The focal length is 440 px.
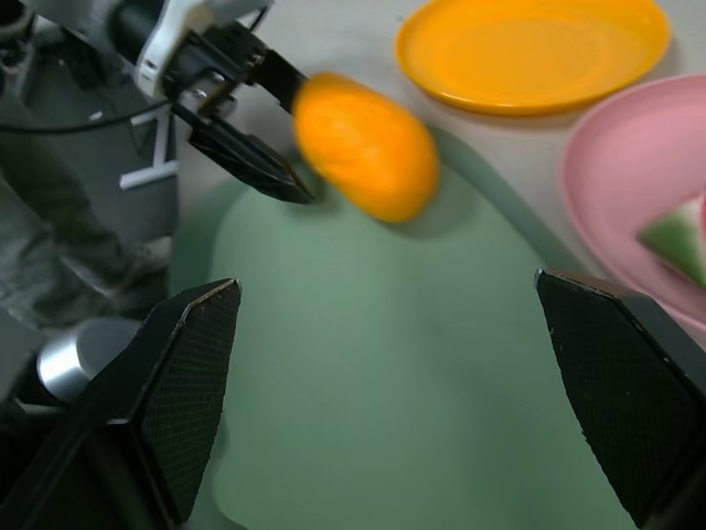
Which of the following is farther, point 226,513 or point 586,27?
point 586,27

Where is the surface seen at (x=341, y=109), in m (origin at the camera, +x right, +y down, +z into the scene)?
(-0.003, -0.083, 0.232)

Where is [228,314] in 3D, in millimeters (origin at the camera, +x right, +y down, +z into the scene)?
(-26, 11, 94)

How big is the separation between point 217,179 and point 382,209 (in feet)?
0.455

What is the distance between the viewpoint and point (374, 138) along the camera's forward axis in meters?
0.224

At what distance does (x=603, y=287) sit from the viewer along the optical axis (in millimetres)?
80

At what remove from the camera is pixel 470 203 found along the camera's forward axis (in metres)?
0.250

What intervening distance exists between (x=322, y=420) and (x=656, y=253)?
171 millimetres

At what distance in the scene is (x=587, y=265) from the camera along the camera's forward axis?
21.4 centimetres

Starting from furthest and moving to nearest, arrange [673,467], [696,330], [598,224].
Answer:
[598,224] → [696,330] → [673,467]

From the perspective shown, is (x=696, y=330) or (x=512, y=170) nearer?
(x=696, y=330)

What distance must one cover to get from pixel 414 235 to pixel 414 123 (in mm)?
61

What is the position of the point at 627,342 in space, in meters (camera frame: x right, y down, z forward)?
(0.045, 0.013, 0.069)

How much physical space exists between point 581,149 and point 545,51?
0.131 meters

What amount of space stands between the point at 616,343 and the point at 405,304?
0.150 metres

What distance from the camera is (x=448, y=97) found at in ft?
0.985

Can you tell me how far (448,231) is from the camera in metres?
0.241

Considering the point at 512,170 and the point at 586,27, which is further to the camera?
the point at 586,27

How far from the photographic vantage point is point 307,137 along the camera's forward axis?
0.793ft

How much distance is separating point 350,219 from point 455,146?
0.289 feet

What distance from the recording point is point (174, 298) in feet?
0.265

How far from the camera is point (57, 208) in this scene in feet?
2.941

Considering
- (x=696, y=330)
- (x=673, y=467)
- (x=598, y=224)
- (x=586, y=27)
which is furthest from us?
(x=586, y=27)
